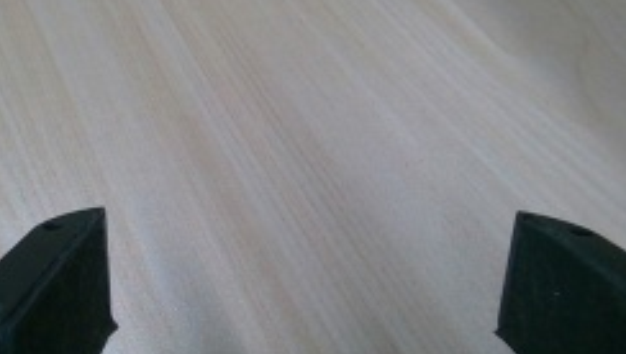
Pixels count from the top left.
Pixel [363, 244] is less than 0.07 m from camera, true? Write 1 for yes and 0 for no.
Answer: 0
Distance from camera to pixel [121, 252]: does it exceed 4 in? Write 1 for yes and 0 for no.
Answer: 1
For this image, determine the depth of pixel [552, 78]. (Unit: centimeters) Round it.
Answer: I'd estimate 17 cm.
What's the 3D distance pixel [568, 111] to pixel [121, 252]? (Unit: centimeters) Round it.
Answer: Estimated: 13 cm.
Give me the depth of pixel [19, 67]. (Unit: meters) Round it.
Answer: Pixel [19, 67] sits about 0.17 m away.
